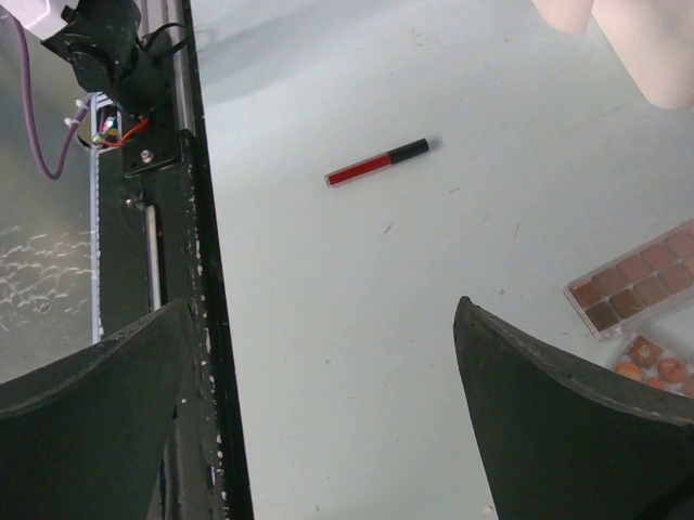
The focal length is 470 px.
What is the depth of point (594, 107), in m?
0.427
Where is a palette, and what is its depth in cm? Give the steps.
Location: (693, 257)
Edge pixels: (644, 243), (675, 304)
Apparent size = sqrt((675 - 644)^2 + (304 - 243)^2) = 68 px
Actual size: about 5.2 cm
Distance = focal length * actual size / apparent size = 470 * 5.2 / 68 = 35.9 cm
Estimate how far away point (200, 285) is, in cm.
46.9
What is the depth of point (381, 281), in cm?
42.5
